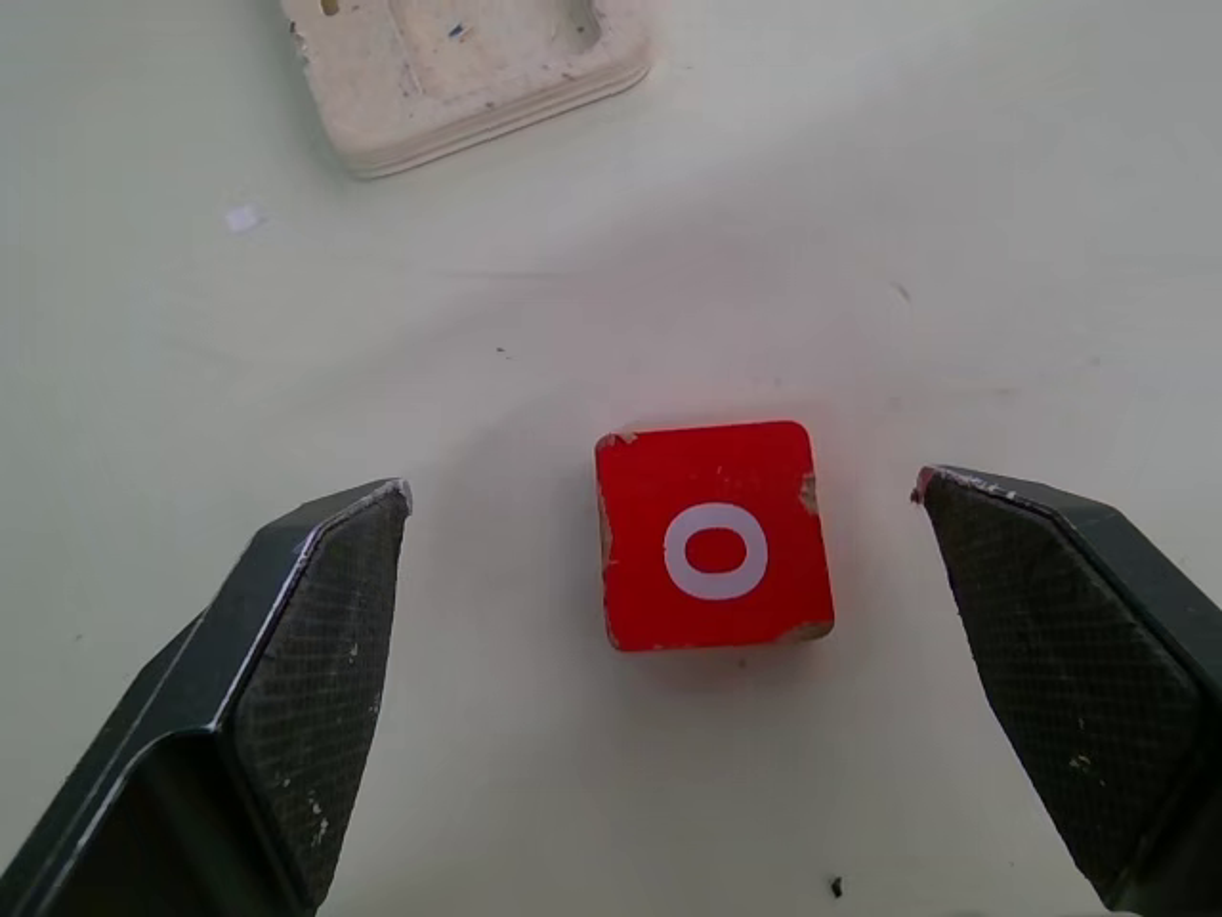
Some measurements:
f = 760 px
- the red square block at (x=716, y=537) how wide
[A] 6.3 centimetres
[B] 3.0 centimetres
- B
